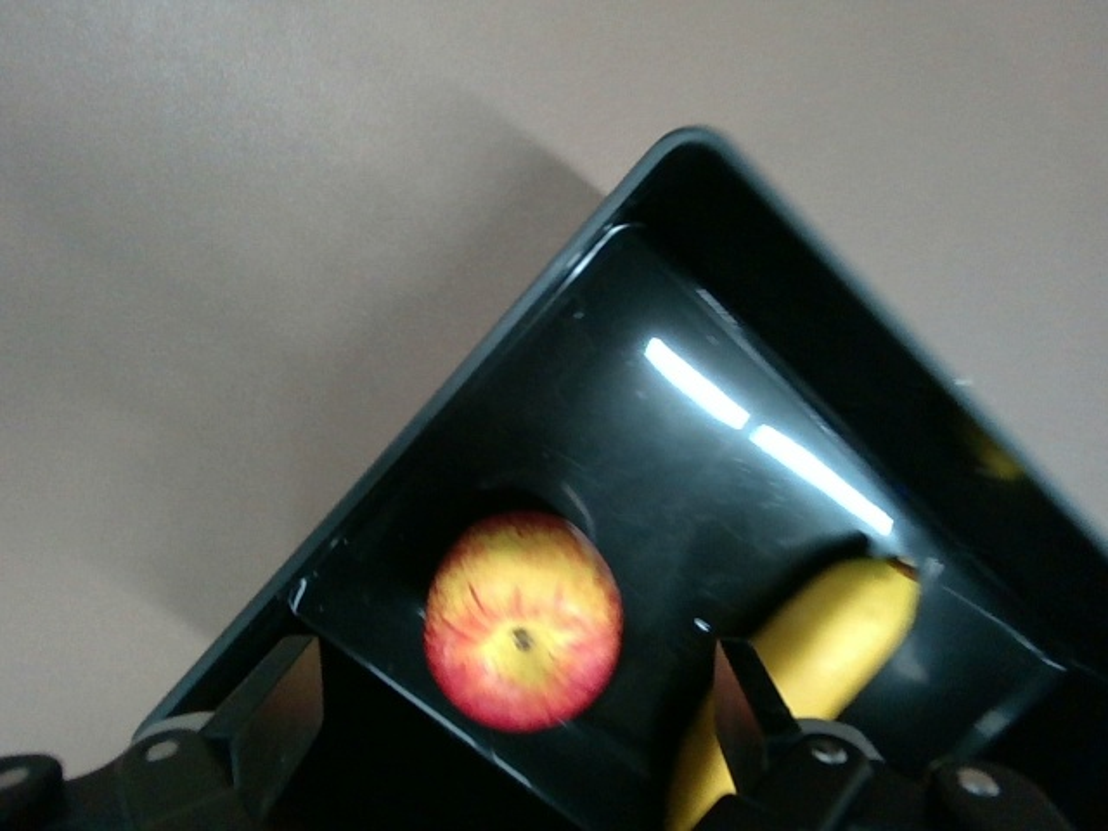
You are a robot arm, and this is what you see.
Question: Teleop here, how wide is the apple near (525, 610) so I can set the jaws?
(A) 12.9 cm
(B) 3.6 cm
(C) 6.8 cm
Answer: (C) 6.8 cm

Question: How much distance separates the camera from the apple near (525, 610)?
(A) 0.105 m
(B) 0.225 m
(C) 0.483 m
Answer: (B) 0.225 m

